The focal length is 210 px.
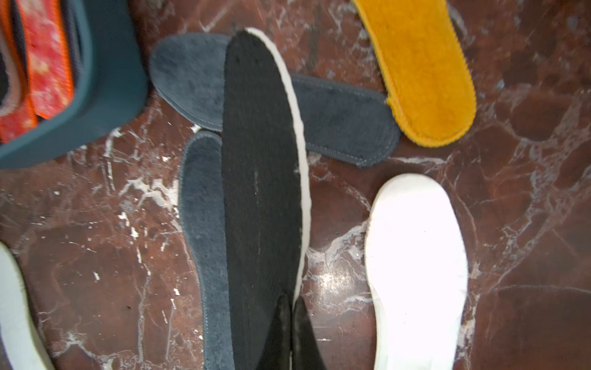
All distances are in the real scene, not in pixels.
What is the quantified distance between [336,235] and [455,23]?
188 mm

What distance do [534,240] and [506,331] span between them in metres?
0.074

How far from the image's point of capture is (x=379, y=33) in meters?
0.170

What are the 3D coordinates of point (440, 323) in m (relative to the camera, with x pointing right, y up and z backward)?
(0.126, -0.106, -0.171)

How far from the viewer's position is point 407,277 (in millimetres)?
176

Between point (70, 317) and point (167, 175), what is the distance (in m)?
0.238

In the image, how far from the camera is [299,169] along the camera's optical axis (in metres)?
0.076

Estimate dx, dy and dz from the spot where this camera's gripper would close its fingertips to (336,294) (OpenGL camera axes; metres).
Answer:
(0.045, -0.046, -0.104)

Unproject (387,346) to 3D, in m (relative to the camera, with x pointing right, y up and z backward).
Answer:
(0.086, -0.129, -0.180)

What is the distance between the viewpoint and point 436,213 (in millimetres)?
170

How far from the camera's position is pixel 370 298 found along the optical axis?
0.193m

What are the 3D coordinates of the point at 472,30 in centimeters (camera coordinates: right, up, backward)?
(14.5, 11.4, -16.3)

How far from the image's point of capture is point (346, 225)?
193 millimetres

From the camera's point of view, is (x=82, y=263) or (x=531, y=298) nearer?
(x=531, y=298)

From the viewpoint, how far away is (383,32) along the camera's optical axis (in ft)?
0.554

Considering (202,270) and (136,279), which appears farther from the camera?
(136,279)

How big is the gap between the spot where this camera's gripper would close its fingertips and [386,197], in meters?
0.122

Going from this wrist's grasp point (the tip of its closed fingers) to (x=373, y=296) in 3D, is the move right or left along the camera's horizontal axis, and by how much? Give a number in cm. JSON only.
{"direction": "right", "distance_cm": 7.3}

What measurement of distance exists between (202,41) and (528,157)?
29.6 centimetres

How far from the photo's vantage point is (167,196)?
0.233 meters

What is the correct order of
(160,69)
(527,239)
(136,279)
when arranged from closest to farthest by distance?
(527,239)
(160,69)
(136,279)

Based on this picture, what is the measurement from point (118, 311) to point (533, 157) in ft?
1.465

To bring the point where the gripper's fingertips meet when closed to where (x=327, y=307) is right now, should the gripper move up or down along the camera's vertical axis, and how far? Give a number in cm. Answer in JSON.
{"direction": "down", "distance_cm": 5.9}

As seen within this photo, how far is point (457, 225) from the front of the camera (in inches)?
6.68

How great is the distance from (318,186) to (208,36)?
6.77 inches

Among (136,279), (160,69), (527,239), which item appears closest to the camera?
(527,239)
